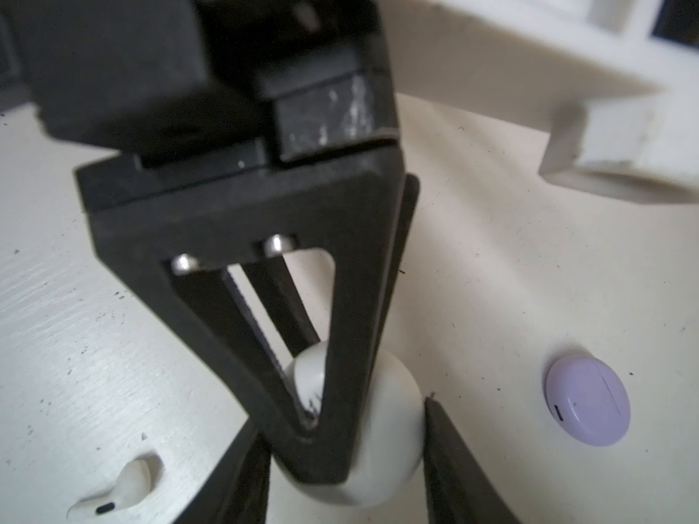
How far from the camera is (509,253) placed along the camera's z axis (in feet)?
0.743

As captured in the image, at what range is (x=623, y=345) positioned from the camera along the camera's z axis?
0.226m

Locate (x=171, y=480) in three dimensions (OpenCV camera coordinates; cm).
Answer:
(-8.5, 9.7, 13.9)

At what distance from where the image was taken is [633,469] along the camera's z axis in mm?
198

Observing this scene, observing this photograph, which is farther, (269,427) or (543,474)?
(543,474)

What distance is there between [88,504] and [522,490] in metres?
0.224

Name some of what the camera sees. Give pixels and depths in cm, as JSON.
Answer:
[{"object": "white case", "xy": [392, 408], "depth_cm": 8.7}]

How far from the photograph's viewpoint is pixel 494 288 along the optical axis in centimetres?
21.4

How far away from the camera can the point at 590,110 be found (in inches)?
2.52

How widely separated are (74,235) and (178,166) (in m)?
0.161

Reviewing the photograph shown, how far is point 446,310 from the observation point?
0.656 ft

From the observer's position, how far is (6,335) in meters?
0.139

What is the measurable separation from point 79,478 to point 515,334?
0.831ft

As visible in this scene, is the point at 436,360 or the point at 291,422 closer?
the point at 291,422

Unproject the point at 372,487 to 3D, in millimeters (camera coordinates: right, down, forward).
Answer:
(6, 60, 85)

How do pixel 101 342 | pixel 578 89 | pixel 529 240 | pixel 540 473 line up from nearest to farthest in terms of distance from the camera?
1. pixel 578 89
2. pixel 101 342
3. pixel 540 473
4. pixel 529 240

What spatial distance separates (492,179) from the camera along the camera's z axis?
0.245m

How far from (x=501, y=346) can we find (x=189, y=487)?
0.640 feet
